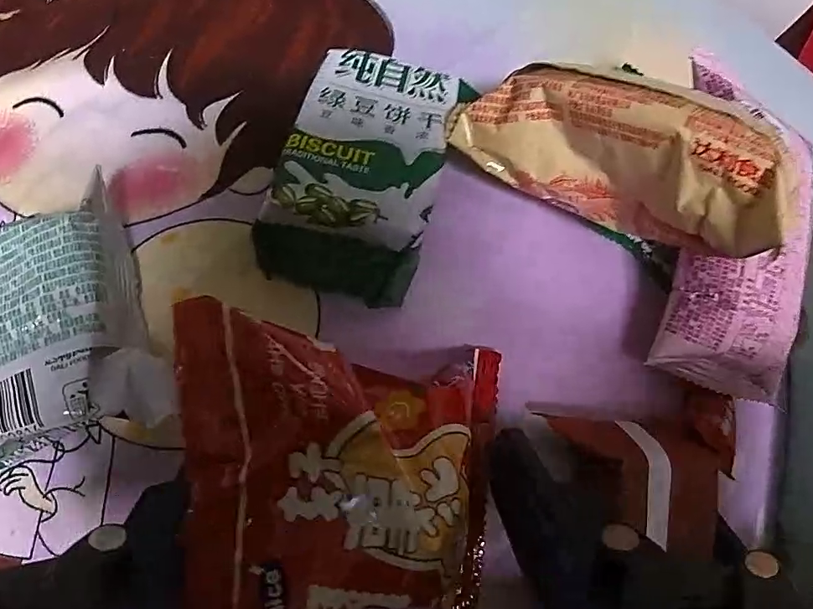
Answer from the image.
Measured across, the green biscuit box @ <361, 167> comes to 4 centimetres.
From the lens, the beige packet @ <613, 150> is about 11 centimetres away.
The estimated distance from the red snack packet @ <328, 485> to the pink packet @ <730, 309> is 12 centimetres.
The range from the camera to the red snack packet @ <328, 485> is 10 centimetres.
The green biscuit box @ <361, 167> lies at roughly 12 centimetres from the camera.
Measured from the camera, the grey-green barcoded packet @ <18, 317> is 10 centimetres away.
